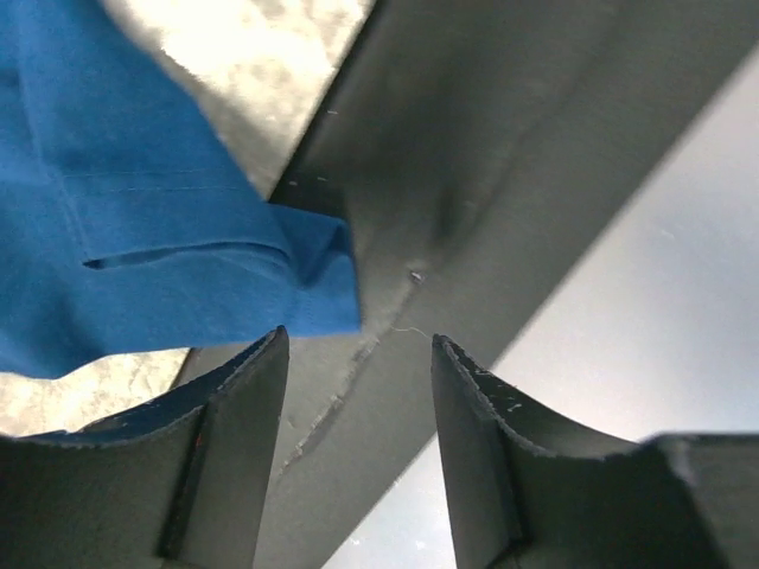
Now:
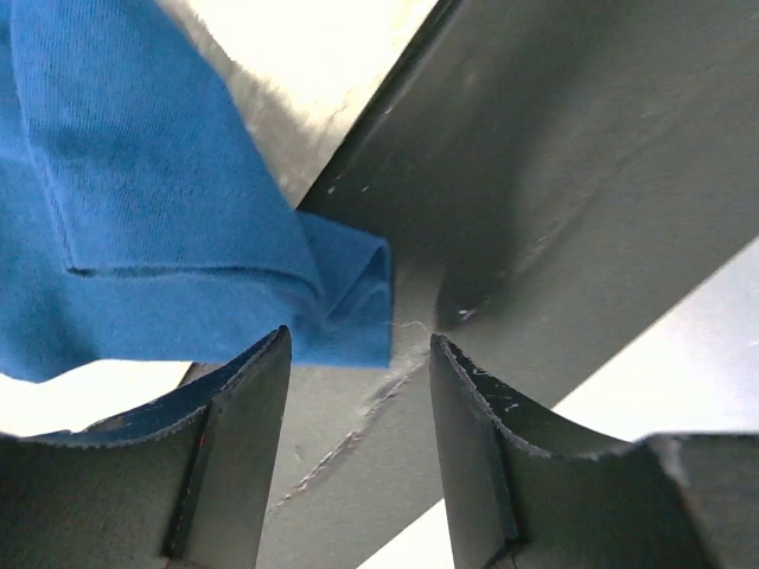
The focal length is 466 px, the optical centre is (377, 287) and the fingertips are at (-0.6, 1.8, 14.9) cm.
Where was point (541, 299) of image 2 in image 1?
[479, 256]
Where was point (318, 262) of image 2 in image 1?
[288, 236]
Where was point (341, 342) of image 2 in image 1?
[317, 311]
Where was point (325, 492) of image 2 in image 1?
[319, 456]
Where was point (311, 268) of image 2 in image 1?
[283, 240]
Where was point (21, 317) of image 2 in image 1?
[35, 321]
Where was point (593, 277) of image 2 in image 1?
[520, 233]
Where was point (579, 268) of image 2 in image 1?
[507, 226]
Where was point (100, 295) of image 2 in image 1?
[102, 295]
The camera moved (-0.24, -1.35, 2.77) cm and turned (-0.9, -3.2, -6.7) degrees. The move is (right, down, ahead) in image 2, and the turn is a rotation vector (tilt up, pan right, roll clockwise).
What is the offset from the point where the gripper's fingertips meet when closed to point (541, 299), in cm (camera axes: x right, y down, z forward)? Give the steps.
Match in image 1: (479, 256)
Lens distortion: small
Without the rotation = (479, 256) rotated by (0.9, 3.2, 6.7) degrees = (510, 262)
Shift in y = 262 - 299 = -37 px
Pixels from centre = 262 - 287 = -25 px
Depth = (focal length · move down - pixels from centre · move ahead) / shift = (466 · (-1.35) - (-25) · 2.77) / (-37) = (-629.1 - (-69.25)) / (-37) = -559.85 / (-37) = 15.1 cm
Right of the camera = (x - centre x) · depth / focal length = (541 - 377) · 15.1 / 466 = 5.3 cm
Down from the camera = (y - centre y) · depth / focal length = (299 - 287) · 15.1 / 466 = 0.4 cm
Offset = (right, down, depth) - fingertips = (5.3, 0.4, 15.1) - (-0.6, 1.8, 14.9) = (5.9, -1.4, 0.2) cm
Would the fingertips close on that exact spot? no
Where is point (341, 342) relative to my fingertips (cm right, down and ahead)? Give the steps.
Match in image 1: (317, 311)
Lens distortion: small
Without the rotation = (317, 311) rotated by (0.9, 3.2, 6.7) degrees = (341, 298)
Shift in y = 298 - 342 = -44 px
Pixels from centre = 298 - 287 = 11 px
Depth = (focal length · move down - pixels from centre · move ahead) / shift = (466 · (-1.35) - 11 · 2.77) / (-44) = (-629.1 - 30.47) / (-44) = -659.57 / (-44) = 15.0 cm
Right of the camera = (x - centre x) · depth / focal length = (341 - 377) · 15.0 / 466 = -1.2 cm
Down from the camera = (y - centre y) · depth / focal length = (342 - 287) · 15.0 / 466 = 1.8 cm
Offset = (right, down, depth) - fingertips = (-1.2, 1.8, 15.0) - (-0.6, 1.8, 14.9) = (-0.6, 0.0, 0.1) cm
Would the fingertips close on that exact spot? yes
